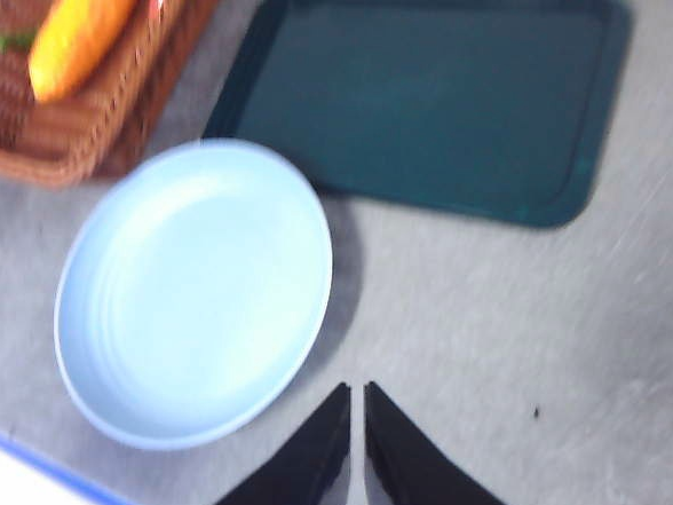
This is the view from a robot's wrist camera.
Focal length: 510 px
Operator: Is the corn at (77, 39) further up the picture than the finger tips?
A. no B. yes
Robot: B
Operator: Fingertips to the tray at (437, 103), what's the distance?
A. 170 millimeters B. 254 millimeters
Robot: B
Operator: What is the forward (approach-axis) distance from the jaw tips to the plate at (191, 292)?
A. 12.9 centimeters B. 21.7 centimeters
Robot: B
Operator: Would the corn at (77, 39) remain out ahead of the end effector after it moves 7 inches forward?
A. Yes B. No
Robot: A
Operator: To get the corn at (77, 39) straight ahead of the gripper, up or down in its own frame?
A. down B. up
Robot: B
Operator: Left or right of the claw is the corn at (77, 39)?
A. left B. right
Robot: A
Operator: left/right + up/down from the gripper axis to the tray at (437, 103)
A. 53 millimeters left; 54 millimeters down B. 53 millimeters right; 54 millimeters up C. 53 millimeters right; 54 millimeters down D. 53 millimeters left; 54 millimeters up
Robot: B
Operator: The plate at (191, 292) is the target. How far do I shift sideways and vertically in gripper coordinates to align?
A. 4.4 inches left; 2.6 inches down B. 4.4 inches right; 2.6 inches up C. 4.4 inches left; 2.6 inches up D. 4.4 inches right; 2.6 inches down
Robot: A
